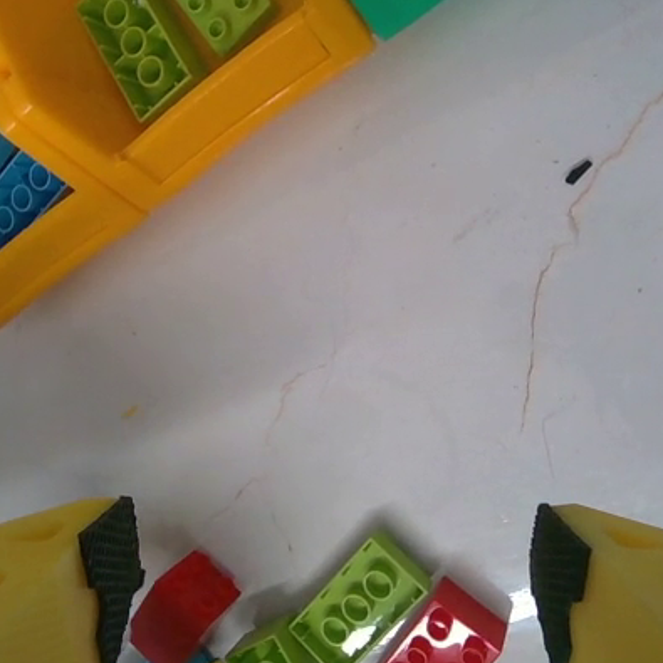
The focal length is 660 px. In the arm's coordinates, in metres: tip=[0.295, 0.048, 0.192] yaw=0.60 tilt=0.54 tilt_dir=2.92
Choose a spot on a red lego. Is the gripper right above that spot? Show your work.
Red lego: at (188, 598)
Spot straight below the gripper: (504, 347)
Gap right in the picture ≈ -0.132 m
Gap up in the picture ≈ -0.120 m
Picture right, in the arm's axes = (cos(yaw), sin(yaw)) = (cos(0.60), sin(0.60)) = (0.825, 0.565)
Picture up, in the arm's axes = (-sin(yaw), cos(yaw)) = (-0.565, 0.825)
Move = gap right * picture right + gap up * picture up = -0.132 * (0.825, 0.565) + (-0.120) * (-0.565, 0.825) = (-0.041, -0.174) m
Goal = tip + move = (0.295, 0.048) + (-0.041, -0.174) = (0.254, -0.126) m
Distance to move = sqrt((-0.041)^2 + (-0.174)^2) = 0.179 m
Lined up (within 0.02 m)? 0.179 >= 0.02, so no
